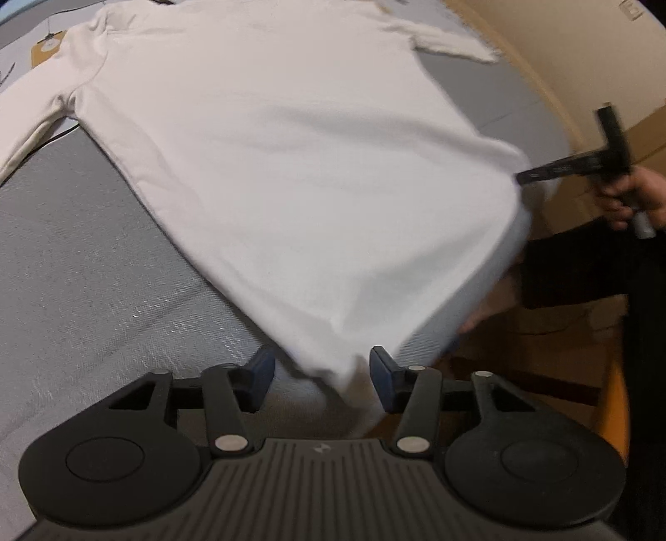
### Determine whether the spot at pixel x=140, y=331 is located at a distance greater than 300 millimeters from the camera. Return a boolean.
false

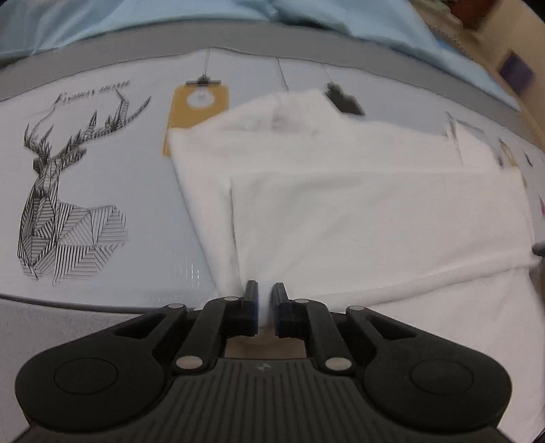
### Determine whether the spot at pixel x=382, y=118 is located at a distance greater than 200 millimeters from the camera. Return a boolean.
true

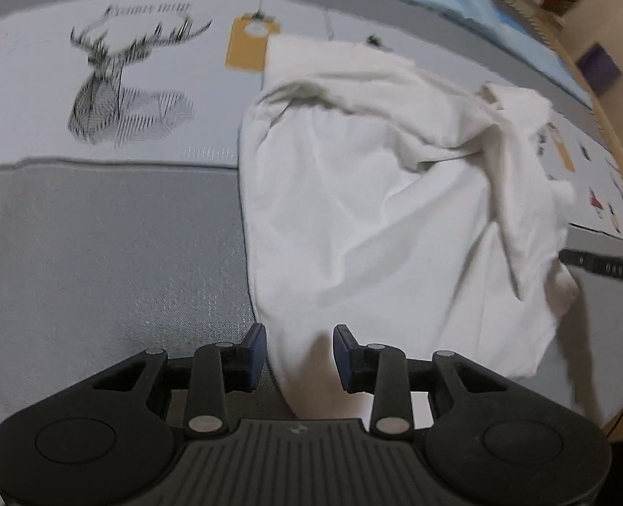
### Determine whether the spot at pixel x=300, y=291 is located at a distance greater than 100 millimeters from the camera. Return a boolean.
true

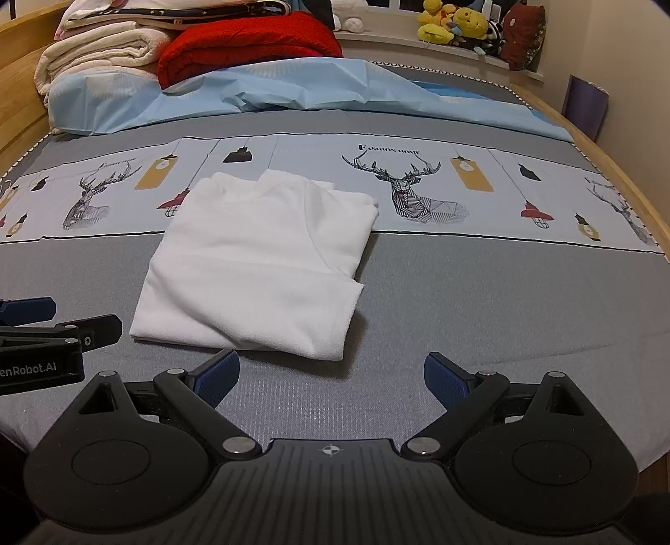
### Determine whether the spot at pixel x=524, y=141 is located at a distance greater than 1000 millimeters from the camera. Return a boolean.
false

